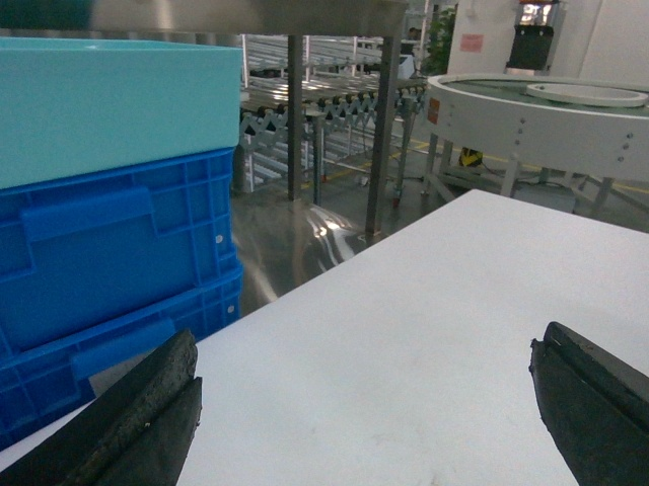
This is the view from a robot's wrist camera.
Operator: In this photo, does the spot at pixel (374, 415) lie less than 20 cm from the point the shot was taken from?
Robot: No
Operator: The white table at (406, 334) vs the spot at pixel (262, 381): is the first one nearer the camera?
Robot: No
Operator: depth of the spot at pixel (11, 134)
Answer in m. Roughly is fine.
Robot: 0.31 m
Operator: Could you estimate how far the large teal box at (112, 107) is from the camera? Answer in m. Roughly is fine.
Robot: 0.35 m
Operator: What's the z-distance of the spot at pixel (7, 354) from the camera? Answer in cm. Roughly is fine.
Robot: 37 cm
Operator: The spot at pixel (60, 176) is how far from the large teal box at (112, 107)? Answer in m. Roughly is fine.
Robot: 0.07 m
